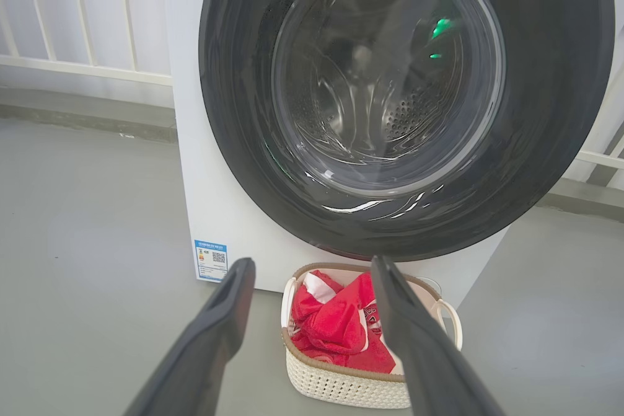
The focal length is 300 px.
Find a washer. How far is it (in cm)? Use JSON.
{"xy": [385, 116], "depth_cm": 49.9}
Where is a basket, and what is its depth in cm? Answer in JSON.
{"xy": [327, 382], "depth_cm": 44.5}
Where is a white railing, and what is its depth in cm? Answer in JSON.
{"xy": [121, 73], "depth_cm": 129.0}
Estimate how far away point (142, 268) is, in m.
0.73
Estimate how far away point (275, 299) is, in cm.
69.9
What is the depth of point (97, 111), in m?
1.31
